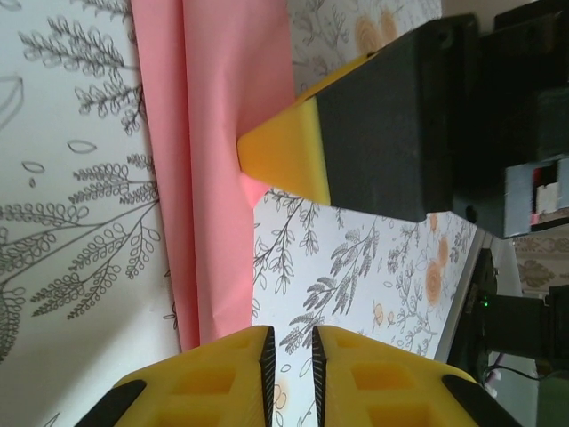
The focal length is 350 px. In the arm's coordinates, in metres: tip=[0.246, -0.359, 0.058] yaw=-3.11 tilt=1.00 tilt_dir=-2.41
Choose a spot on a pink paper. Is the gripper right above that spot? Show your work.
Pink paper: pixel (237, 40)
Where the gripper would land: (211, 324)
Gap right in the image ~ 0.004 m
Gap up in the image ~ 0.102 m
Image right, in the arm's axes = (cos(yaw), sin(yaw)) = (cos(-3.11), sin(-3.11)) = (-1.000, -0.032)
Image up, in the arm's axes = (-sin(yaw), cos(yaw)) = (0.032, -1.000)
Move = gap right * image right + gap up * image up = 0.004 * (-1.000, -0.032) + 0.102 * (0.032, -1.000) = (-0.001, -0.102) m
New position = tip + move = (0.246, -0.359) + (-0.001, -0.102) = (0.245, -0.461) m
Distance to move = sqrt((-0.001)**2 + (-0.102)**2) = 0.102 m
Lined up (within 0.02 m)? 0.102 >= 0.02, so no
